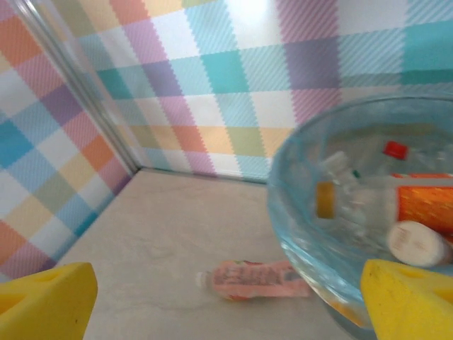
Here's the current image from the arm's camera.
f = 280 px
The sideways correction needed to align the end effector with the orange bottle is 18.1 cm to the right.
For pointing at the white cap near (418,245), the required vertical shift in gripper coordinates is down.
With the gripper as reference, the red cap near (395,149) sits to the right.
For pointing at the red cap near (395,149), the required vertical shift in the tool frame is down.
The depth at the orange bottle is 25.0 cm.
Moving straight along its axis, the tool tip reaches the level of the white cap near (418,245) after 8.9 cm.
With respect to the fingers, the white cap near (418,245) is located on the right.
